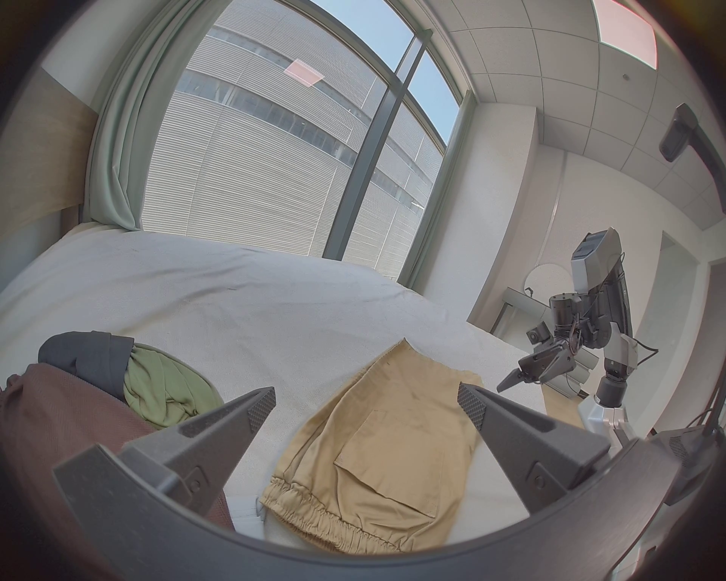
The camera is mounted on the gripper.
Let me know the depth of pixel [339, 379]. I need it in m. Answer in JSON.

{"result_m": 0.3}

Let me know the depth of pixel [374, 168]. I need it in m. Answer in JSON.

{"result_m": 1.5}

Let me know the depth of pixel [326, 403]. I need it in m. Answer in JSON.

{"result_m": 0.3}

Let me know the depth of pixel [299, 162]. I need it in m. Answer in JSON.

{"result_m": 1.1}

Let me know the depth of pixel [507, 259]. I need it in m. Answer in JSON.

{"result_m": 2.1}

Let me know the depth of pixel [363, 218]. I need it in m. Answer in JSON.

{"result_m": 1.6}

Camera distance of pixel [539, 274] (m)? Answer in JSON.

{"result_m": 2.0}

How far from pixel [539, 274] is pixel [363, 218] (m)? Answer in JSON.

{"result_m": 2.3}

